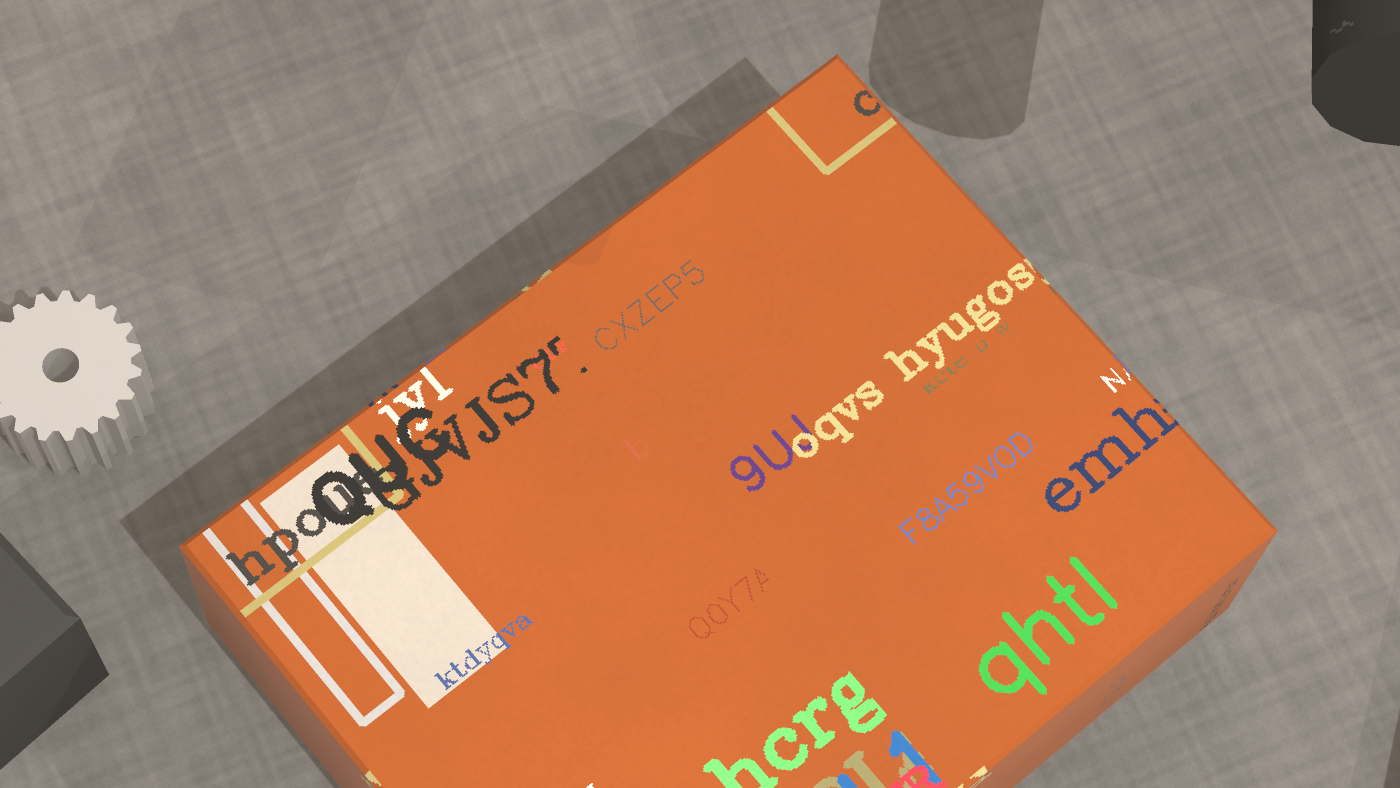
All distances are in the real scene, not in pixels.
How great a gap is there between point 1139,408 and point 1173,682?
1.97 inches

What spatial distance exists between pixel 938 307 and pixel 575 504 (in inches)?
2.33

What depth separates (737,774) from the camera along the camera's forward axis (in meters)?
0.443

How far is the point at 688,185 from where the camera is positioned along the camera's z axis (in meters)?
0.472

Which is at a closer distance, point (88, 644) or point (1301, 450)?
point (88, 644)

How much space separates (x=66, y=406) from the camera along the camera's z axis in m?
0.483

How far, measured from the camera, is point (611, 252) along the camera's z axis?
0.468 meters

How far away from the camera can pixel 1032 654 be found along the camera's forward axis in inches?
17.72

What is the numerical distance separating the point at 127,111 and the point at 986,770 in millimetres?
175

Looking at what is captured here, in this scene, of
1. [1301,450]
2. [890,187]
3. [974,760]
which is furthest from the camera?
[1301,450]

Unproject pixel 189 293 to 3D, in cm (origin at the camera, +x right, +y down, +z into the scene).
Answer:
(-7.8, -1.5, 50.7)

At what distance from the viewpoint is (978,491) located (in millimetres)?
458

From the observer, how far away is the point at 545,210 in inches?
20.22

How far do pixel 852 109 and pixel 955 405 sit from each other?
47 mm

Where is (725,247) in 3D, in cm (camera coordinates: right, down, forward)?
(0.4, -2.1, 46.9)

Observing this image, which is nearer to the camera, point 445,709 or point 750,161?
point 445,709

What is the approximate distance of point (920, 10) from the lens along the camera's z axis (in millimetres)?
528
